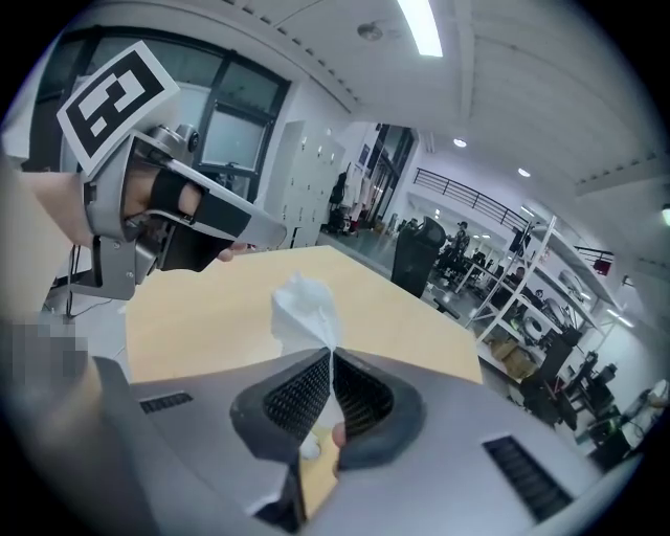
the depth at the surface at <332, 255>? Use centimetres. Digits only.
87.6

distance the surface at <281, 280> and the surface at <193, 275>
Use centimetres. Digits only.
28.1

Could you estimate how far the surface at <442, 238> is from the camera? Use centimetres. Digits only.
96.5

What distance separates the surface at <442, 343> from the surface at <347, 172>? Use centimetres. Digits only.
297.8

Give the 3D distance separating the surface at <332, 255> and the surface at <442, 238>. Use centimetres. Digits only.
78.2

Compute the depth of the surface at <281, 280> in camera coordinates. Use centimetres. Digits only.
52.3

